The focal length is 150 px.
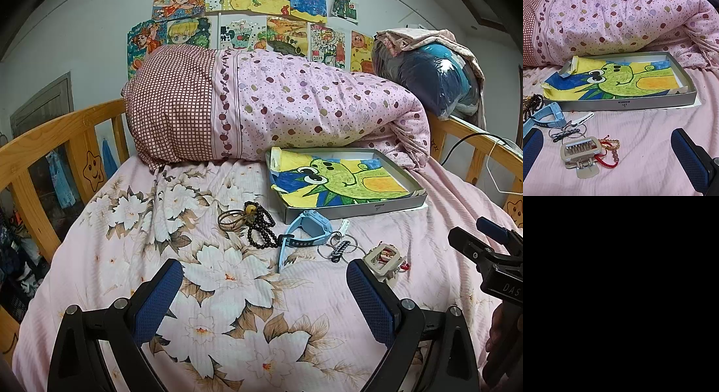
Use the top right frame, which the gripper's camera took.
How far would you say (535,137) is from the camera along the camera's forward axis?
0.095 metres

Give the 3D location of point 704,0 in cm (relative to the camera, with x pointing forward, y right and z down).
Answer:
(35.9, 27.5, -29.9)

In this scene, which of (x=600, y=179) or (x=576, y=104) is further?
(x=576, y=104)

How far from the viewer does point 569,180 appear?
0.615 ft

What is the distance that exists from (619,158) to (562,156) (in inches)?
3.40

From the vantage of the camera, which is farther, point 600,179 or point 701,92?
point 701,92

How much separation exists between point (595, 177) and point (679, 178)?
0.119 meters

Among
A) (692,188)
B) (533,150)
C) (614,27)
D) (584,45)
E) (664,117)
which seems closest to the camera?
(533,150)

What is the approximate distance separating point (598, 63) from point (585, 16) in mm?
164

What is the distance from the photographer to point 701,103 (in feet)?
1.042

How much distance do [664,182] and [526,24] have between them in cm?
60.7

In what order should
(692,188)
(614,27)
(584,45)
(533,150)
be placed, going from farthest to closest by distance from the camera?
(584,45) > (614,27) > (692,188) > (533,150)

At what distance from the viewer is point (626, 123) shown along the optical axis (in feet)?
0.949

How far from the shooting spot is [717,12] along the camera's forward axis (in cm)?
37.9

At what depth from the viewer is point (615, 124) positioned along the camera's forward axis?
0.947ft

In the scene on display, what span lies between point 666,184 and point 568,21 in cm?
50.4

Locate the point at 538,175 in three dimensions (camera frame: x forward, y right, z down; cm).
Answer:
(18.6, -12.1, 12.2)

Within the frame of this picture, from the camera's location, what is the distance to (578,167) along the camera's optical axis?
7.62 inches

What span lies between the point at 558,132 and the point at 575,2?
449mm

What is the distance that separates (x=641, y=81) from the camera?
0.413 metres

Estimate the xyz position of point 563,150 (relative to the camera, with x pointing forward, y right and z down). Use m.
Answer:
(0.207, -0.085, 0.080)

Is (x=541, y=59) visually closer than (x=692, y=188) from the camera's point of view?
No

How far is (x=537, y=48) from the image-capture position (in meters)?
0.444
